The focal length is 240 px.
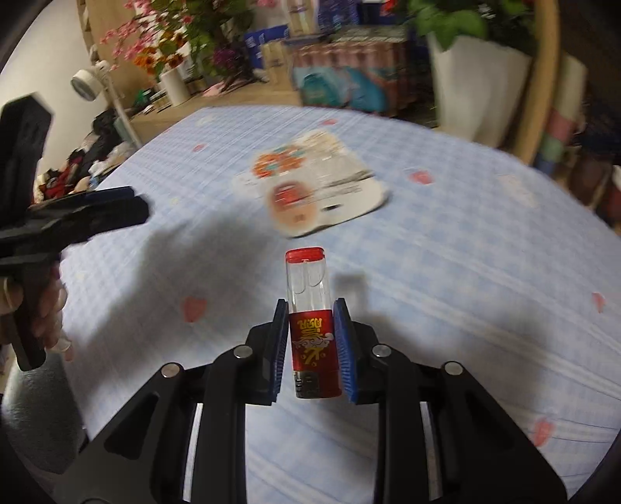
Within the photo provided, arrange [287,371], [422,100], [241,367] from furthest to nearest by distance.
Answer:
[422,100] > [287,371] > [241,367]

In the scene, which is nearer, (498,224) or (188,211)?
(498,224)

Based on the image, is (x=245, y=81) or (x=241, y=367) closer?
(x=241, y=367)

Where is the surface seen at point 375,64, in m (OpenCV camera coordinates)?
(0.100, -0.285, 0.280)

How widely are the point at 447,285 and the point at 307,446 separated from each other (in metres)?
0.14

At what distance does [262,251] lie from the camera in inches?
7.77

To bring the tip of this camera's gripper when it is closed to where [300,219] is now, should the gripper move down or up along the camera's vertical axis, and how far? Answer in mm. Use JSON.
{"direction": "up", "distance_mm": 62}

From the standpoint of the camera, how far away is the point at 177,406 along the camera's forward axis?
1.96 inches

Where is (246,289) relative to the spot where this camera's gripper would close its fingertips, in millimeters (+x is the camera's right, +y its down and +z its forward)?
(-50, -5, 48)

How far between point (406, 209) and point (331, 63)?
1.010 ft

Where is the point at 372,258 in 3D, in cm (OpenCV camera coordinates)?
(4.7, 0.7, 17.9)

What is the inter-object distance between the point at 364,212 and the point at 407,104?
33.9 cm

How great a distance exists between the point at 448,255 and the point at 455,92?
27.3 centimetres

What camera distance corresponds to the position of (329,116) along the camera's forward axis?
0.35 metres

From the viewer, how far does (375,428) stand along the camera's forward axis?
0.11 metres

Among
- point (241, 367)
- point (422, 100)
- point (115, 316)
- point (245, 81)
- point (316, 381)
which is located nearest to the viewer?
point (241, 367)

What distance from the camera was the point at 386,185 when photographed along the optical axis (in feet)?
0.75

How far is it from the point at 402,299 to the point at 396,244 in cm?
4.8

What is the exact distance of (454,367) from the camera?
6.2 centimetres

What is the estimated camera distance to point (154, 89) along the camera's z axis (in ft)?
3.56

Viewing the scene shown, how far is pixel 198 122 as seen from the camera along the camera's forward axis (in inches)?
18.49

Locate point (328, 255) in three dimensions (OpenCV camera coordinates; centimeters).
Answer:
(1.3, 0.5, 18.6)

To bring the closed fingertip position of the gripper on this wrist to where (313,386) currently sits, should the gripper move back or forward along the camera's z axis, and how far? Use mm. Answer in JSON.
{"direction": "back", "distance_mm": 31}

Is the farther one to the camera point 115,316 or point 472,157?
point 472,157

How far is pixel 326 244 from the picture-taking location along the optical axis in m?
0.19

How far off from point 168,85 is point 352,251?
1.20 metres

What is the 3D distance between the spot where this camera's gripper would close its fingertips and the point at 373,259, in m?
0.07
